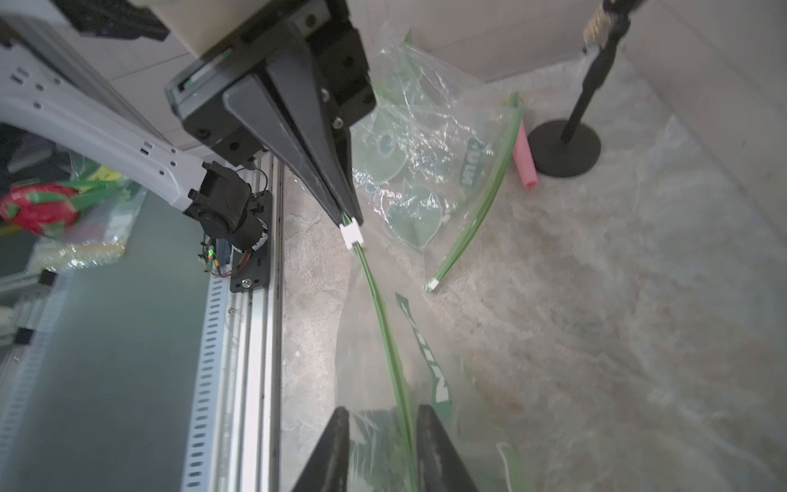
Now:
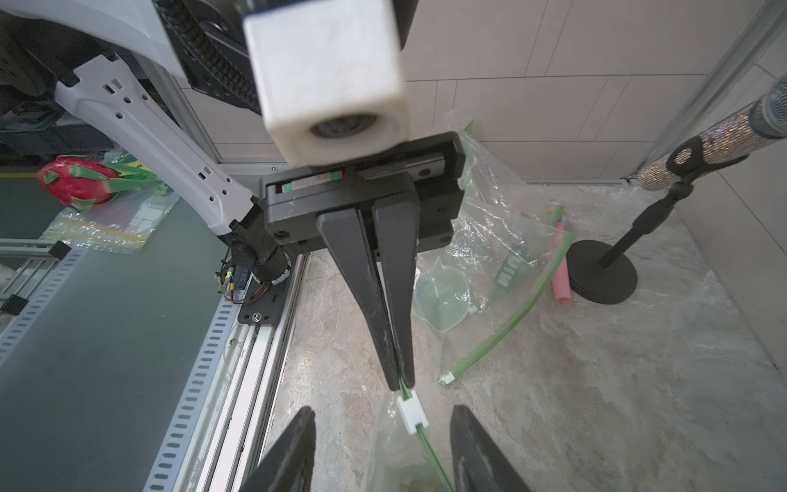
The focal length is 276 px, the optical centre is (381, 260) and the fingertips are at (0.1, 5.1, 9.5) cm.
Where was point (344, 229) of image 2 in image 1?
[248, 97]
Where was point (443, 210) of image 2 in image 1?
[350, 64]
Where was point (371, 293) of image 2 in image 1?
[290, 146]
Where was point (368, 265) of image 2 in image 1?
[281, 123]
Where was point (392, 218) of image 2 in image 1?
[285, 67]
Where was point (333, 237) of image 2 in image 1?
[241, 107]
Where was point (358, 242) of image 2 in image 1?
[265, 105]
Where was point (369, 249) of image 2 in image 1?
[277, 108]
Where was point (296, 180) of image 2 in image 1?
[194, 74]
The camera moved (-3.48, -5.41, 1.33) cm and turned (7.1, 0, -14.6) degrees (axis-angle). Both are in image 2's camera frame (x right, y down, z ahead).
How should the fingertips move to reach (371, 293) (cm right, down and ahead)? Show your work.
Same point in image 1: (290, 146)
Lens distortion: small, but non-square pixels can throw off triangulation
Estimated depth ≈ 13.5 cm
Right of the camera = (x - centre x) · depth / focal length = (371 - 381) · 13.5 / 276 = -0.5 cm
Down from the camera = (y - centre y) · depth / focal length = (293 - 260) · 13.5 / 276 = 1.6 cm
Offset = (right, down, depth) - fingertips = (-0.5, 1.6, 13.5) - (0.1, 5.1, 9.5) = (-0.6, -3.5, 4.0) cm
Between the fingers? no
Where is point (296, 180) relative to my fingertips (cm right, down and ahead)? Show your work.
Same point in image 1: (194, 74)
Lens distortion: small
With the camera's turn undone = (194, 74) rotated by (-7.1, 0, 14.6) degrees = (253, 83)
Parallax in y = 83 - 180 = -97 px
Pixels from centre = 83 - 260 = -177 px
Depth = (focal length · move down - pixels from centre · move ahead) / parallax = (276 · (-5.41) - (-177) · 1.33) / (-97) = (-1493.16 - (-235.41)) / (-97) = -1257.75 / (-97) = 13.0 cm
Right of the camera ≈ -4.0 cm
Down from the camera ≈ -3.5 cm
Offset = (right, down, depth) - fingertips = (-4.0, -3.5, 13.0) - (0.1, 5.1, 9.5) = (-4.1, -8.6, 3.5) cm
Between the fingers? no
